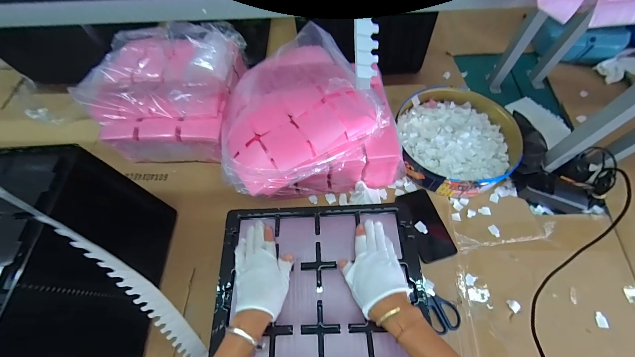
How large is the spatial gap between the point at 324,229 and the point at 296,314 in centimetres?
16.0

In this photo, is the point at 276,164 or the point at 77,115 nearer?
the point at 276,164

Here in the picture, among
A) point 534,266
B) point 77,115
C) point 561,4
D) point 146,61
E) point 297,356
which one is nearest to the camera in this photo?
point 561,4

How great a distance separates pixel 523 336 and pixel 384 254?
1.103 feet

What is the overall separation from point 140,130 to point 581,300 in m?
1.034

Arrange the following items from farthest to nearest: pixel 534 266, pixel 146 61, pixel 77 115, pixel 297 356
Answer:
pixel 77 115 → pixel 146 61 → pixel 534 266 → pixel 297 356

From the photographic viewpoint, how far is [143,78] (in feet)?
2.265

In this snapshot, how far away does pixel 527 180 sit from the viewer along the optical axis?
0.618 meters

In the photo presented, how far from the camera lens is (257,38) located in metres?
1.005

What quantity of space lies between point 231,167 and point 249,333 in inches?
12.11

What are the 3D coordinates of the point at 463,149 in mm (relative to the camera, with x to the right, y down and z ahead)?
(364, -72, 666)

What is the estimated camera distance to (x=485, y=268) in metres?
0.583

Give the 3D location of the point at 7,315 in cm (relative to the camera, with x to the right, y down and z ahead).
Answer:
(-38.7, 17.1, 33.3)

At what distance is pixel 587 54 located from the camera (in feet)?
2.564

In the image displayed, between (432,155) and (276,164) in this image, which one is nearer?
(276,164)

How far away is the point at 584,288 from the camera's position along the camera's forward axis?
1.788 feet

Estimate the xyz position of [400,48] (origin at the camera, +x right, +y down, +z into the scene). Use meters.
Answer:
(0.238, -0.372, 0.760)

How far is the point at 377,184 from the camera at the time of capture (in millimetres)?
668

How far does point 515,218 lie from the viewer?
0.630 metres

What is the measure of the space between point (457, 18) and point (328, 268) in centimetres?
85.4

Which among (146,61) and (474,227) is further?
(146,61)

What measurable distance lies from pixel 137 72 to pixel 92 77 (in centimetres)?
12.1

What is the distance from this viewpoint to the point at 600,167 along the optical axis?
0.576 m
